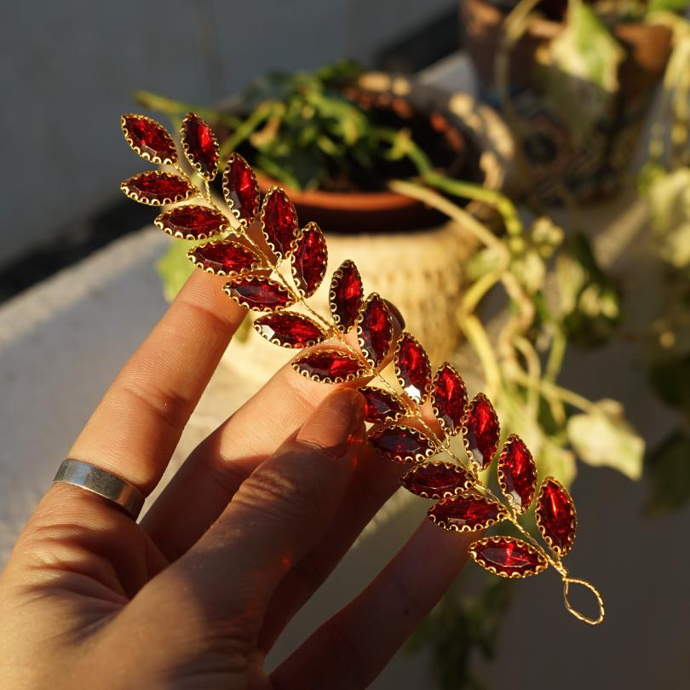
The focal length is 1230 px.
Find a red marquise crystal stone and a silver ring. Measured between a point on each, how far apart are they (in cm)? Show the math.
Red marquise crystal stone: pixel (508, 556), depth ≈ 27.5 cm
Silver ring: pixel (101, 485), depth ≈ 27.8 cm
Difference across the image ≈ 9.2 cm
Depth difference = 27.8 - 27.5 = 0.3 cm
Distance = sqrt(difference across the image^2 + depth difference^2) = sqrt(9.2^2 + 0.3^2) = 9.2 cm
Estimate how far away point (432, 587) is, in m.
0.29
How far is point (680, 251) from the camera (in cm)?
40.6
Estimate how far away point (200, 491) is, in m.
0.30
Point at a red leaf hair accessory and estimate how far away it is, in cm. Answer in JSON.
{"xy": [338, 359], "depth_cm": 28.5}
